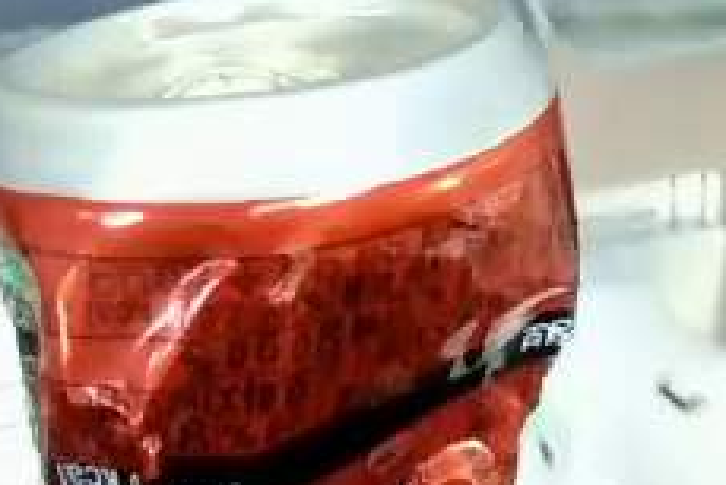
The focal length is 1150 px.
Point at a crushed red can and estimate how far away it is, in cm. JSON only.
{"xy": [277, 210], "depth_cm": 9.4}
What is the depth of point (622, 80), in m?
0.64
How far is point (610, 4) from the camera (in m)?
0.60
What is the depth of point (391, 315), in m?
0.10
